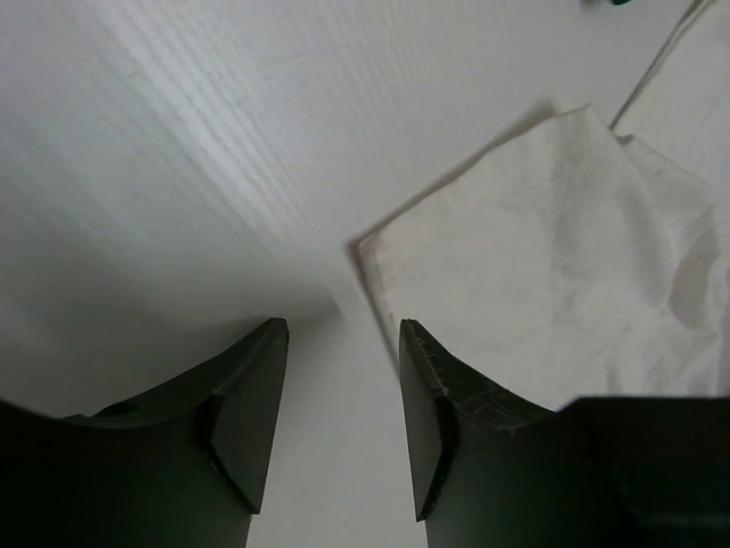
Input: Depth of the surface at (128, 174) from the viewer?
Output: The camera is 11.2 centimetres from the surface at (128, 174).
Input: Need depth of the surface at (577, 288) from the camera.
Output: Roughly 26.8 centimetres from the viewpoint.
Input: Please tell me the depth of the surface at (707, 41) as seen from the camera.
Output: 27.6 centimetres, roughly.
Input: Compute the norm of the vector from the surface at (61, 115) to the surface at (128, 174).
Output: ~1.8 centimetres
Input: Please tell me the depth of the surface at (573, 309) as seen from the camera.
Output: Approximately 27.1 centimetres.
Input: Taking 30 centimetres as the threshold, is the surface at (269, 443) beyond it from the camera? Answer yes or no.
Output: no
